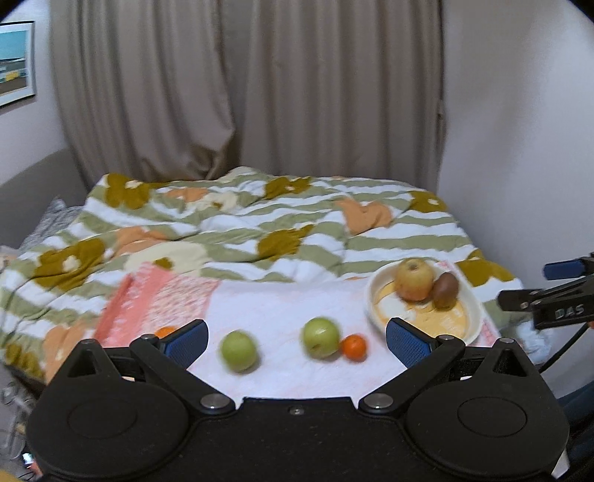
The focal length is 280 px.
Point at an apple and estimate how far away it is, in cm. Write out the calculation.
Position in the image: (320, 335)
Opposite edges: (311, 319), (330, 355)
Apparent span = sqrt((330 - 311)^2 + (355 - 319)^2) = 41 px
Actual span ≈ 5.5 cm
Depth = focal length * actual span / apparent span = 280 * 5.5 / 41 = 37.6 cm
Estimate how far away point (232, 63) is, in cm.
110.3
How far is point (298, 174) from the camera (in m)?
1.525
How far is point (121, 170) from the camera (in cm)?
133.1
